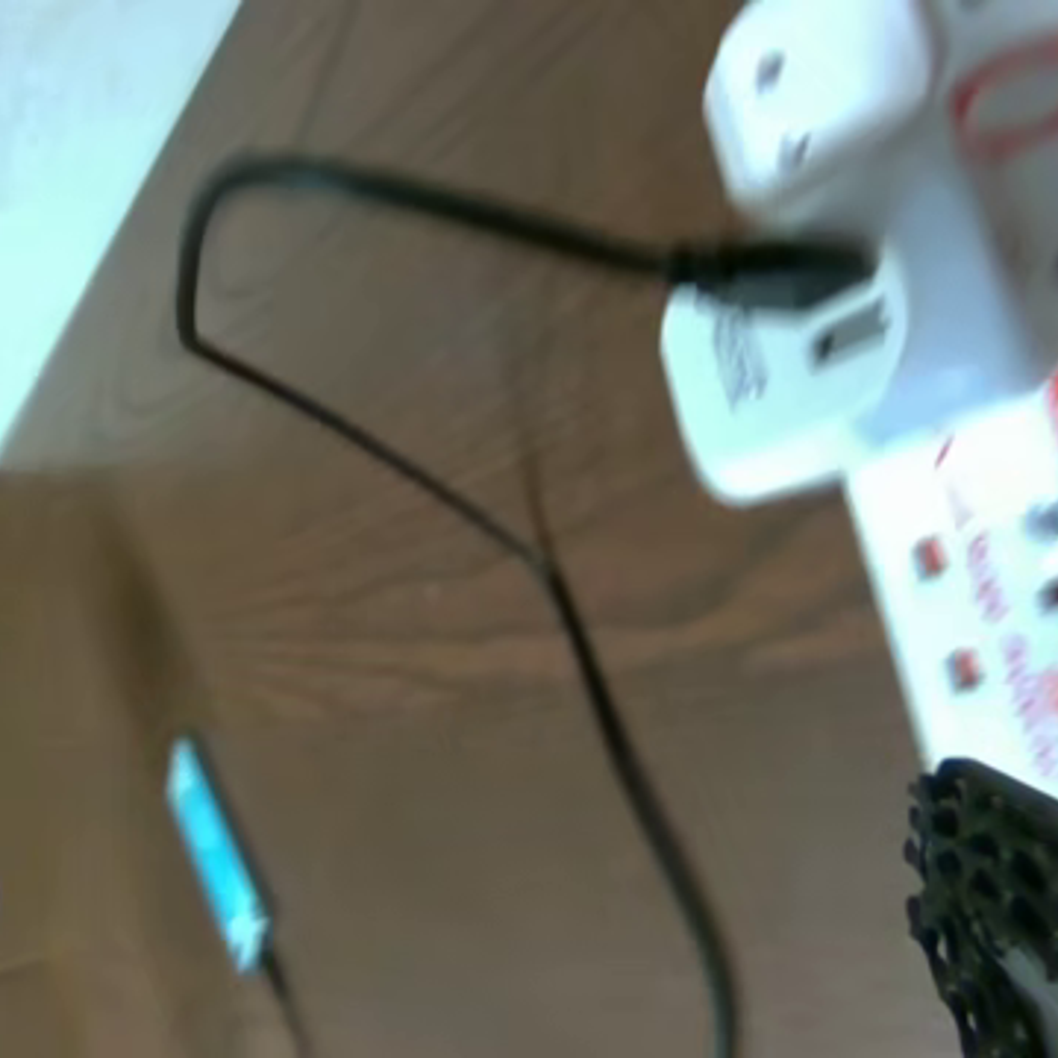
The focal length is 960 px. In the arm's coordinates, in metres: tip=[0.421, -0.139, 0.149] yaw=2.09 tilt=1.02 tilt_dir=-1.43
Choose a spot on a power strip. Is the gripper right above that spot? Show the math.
Power strip: pixel (1044, 424)
Going straight down, the gripper lands at: (1039, 678)
Offset right in the image ≈ -0.002 m
Offset up in the image ≈ 0.045 m
Image right, in the arm's axes = (cos(yaw), sin(yaw)) = (cos(2.09), sin(2.09)) = (-0.496, 0.868)
Image up, in the arm's axes = (-sin(yaw), cos(yaw)) = (-0.868, -0.496)
Move = offset right * image right + offset up * image up = -0.002 * (-0.496, 0.868) + 0.045 * (-0.868, -0.496) = (-0.038, -0.024) m
Goal = tip + move = (0.421, -0.139) + (-0.038, -0.024) = (0.383, -0.163) m
Length of the move = sqrt((-0.038)^2 + (-0.024)^2) = 0.045 m
Lined up (within 0.02 m)? 0.045 >= 0.02, so no
